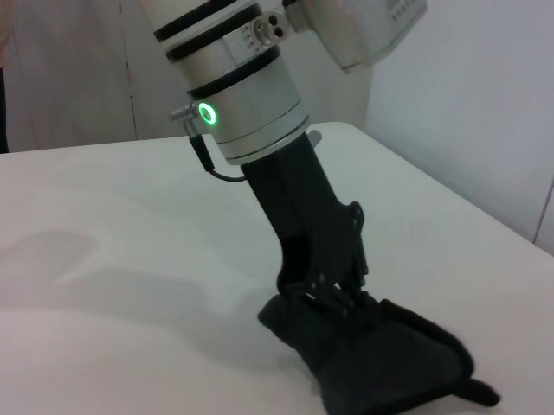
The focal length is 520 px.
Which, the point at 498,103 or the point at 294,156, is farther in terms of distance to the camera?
the point at 498,103

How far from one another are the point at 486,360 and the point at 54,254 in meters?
0.40

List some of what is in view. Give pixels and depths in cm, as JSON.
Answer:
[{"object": "cloth", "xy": [389, 354], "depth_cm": 34.6}]

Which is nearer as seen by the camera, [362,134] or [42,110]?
[362,134]

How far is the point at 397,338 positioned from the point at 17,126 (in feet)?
5.43

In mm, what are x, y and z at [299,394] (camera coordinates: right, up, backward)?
(12, -130, -368)

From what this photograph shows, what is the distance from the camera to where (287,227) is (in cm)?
32.7

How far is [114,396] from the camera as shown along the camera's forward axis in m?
0.36

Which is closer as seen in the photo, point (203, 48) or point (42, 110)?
point (203, 48)

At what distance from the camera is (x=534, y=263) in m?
0.53

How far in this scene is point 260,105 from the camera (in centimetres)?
29.3

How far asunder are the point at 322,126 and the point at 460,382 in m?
0.55

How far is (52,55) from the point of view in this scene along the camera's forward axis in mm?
1629

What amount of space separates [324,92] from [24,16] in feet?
3.07

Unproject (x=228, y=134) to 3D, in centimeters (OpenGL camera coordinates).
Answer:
(-3.1, 4.3, -30.2)

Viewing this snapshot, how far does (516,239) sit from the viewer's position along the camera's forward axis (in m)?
0.57

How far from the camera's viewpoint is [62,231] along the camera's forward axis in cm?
54.1

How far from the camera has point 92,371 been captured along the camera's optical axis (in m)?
0.38
